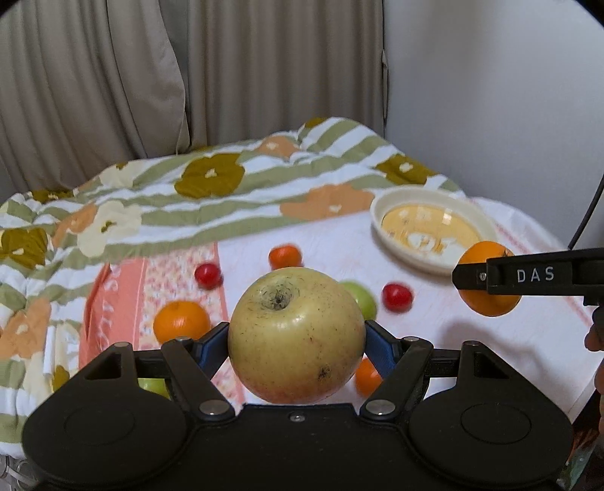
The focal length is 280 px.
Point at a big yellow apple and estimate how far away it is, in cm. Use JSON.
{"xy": [296, 334], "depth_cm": 10.8}
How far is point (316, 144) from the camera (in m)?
1.123
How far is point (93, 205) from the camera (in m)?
0.836
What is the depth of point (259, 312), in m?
0.118
